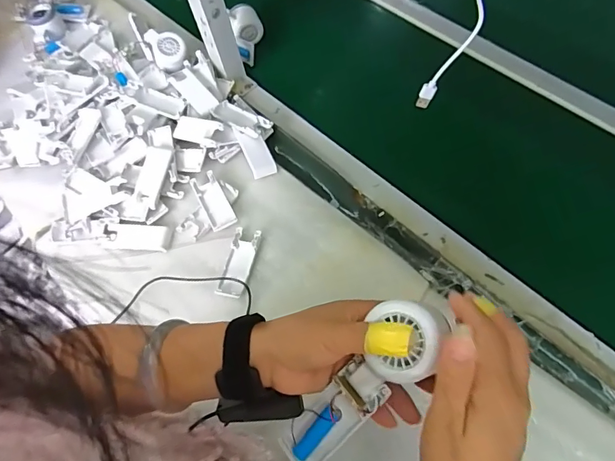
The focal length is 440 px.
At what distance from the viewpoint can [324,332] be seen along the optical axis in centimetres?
31.8

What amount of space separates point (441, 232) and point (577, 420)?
28.0 centimetres

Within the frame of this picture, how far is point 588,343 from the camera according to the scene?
0.548m

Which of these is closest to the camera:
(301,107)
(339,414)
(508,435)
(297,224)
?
(508,435)

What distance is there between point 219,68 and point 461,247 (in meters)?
0.491

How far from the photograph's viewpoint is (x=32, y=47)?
863 mm

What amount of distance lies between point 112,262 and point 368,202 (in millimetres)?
401

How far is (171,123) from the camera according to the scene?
74.0 centimetres

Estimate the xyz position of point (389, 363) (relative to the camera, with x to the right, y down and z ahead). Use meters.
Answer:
(0.057, 0.093, 0.310)

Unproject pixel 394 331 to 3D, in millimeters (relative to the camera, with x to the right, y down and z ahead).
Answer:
(59, 68, 297)

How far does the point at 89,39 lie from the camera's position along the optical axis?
2.925ft

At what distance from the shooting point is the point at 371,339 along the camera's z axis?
0.301 meters

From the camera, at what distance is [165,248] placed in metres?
0.654

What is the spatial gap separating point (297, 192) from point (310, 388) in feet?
1.247

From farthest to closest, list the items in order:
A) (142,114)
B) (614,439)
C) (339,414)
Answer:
(142,114)
(614,439)
(339,414)

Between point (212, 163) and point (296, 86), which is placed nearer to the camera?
point (212, 163)

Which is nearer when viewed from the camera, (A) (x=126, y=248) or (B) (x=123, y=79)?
(A) (x=126, y=248)

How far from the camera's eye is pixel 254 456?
406 mm

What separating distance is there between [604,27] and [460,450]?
2.909 feet

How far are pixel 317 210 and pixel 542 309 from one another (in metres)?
0.330

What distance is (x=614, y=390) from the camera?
52.2 cm

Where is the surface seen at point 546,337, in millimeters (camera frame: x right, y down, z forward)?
(301, 134, 557)
